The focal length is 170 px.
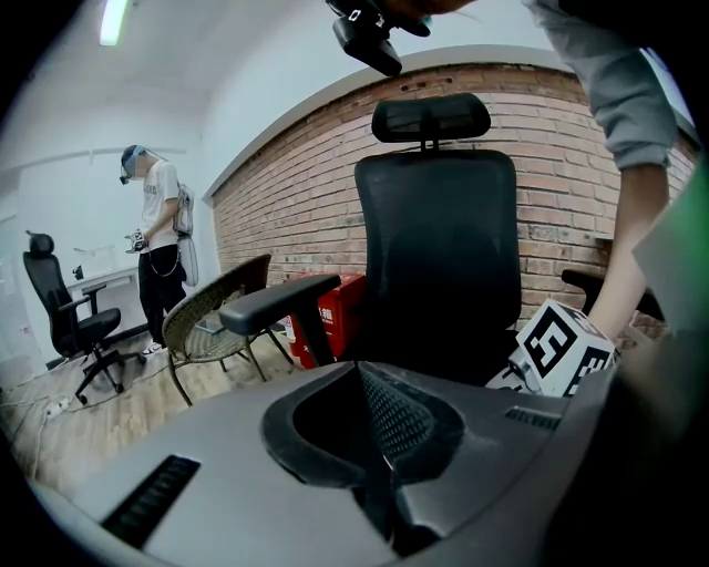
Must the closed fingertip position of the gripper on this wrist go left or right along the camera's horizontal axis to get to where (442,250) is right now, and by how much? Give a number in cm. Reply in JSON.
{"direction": "right", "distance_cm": 24.3}

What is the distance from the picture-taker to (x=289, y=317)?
89.8 cm

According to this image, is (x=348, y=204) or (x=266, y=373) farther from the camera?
(x=266, y=373)

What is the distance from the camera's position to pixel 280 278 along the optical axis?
1151 millimetres

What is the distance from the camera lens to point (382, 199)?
49.3 centimetres

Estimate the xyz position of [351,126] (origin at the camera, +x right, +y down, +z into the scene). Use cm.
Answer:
(-1.0, -73.9, 64.1)

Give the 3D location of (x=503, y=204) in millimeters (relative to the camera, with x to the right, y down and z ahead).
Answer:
(444, -224, 374)

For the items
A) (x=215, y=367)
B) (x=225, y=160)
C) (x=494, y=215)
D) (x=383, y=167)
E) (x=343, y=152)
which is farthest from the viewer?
(x=225, y=160)

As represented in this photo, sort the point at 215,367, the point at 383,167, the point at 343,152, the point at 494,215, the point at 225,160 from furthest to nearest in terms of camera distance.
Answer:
the point at 225,160
the point at 215,367
the point at 343,152
the point at 383,167
the point at 494,215

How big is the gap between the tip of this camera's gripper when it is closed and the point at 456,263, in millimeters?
436

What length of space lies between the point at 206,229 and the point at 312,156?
186.1cm

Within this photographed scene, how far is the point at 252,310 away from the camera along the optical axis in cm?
16.5

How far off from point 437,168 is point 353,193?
15.33 inches

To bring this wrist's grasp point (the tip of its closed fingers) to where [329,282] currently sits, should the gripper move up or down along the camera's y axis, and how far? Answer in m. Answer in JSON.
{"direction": "up", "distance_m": 0.047}

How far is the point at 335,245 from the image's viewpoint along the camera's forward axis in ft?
2.77

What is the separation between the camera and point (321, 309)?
0.70 m

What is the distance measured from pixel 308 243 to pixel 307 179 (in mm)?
361

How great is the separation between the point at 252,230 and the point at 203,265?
1.20m

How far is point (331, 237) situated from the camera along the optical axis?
2.772ft

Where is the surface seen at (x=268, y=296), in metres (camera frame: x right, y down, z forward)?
(-0.119, 0.023, 0.218)

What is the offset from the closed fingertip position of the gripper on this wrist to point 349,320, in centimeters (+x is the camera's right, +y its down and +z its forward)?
(-2.6, 12.1, 59.0)

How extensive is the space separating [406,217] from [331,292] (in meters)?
0.38

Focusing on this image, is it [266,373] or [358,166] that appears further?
[266,373]

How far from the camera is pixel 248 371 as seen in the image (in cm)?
88.1

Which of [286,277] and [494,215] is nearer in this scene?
[494,215]

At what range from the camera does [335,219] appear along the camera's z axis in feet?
2.66

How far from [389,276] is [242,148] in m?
1.37
